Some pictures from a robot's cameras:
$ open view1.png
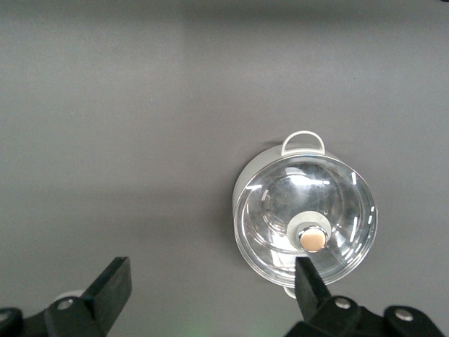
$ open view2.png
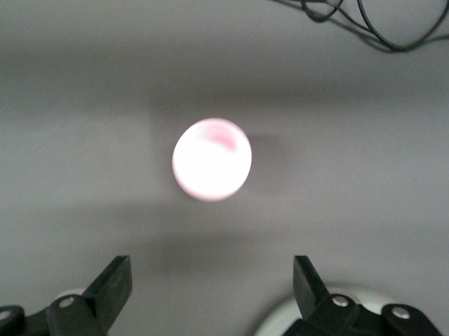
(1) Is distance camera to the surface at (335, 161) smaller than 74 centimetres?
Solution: Yes.
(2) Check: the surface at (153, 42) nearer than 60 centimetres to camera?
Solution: Yes.
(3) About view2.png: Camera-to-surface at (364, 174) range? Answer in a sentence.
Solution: The photo places the surface at (364, 174) at a depth of 35.1 centimetres.
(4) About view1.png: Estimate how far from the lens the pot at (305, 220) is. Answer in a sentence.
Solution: The photo places the pot at (305, 220) at a depth of 42.9 centimetres.
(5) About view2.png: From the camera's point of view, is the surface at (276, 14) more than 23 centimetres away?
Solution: Yes.
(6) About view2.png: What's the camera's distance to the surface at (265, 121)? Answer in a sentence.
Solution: The distance from the camera to the surface at (265, 121) is 35.0 centimetres.
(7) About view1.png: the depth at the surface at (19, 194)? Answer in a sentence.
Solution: Along the camera's viewing axis, the surface at (19, 194) is 61.4 centimetres out.
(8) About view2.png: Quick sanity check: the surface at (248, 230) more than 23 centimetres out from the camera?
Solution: Yes.
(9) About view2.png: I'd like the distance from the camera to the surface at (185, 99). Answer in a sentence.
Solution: Along the camera's viewing axis, the surface at (185, 99) is 35.2 centimetres out.
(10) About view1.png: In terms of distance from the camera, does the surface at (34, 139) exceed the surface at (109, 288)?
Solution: Yes.
